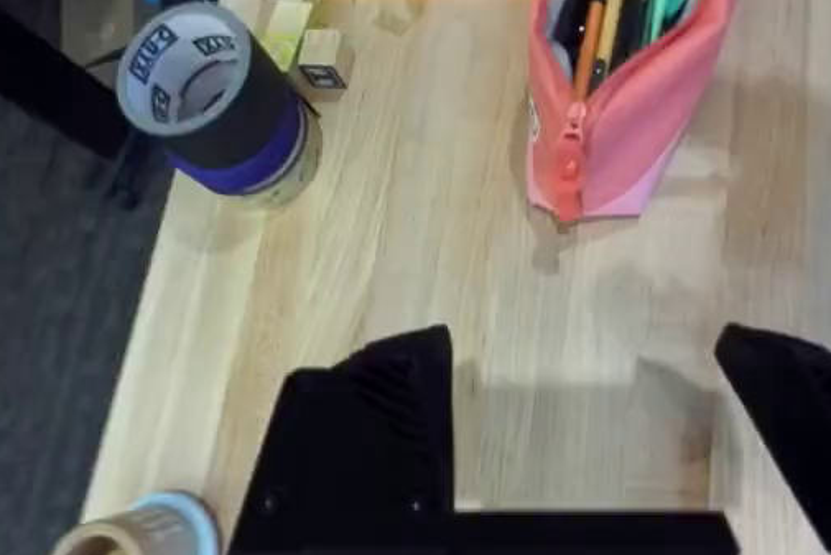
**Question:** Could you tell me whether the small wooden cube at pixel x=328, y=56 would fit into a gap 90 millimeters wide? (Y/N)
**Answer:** Y

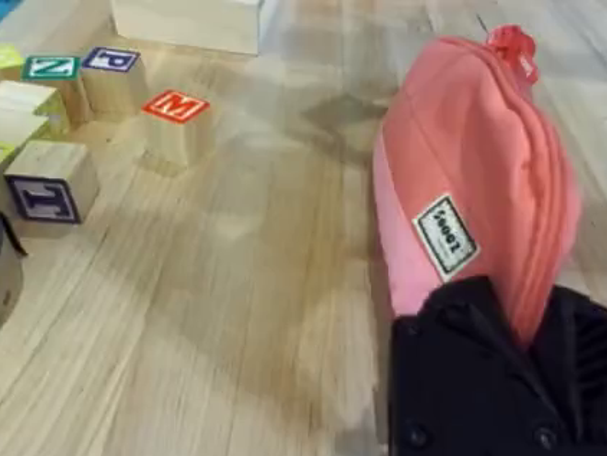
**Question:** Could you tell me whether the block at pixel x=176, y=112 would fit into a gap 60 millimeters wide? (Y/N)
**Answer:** Y

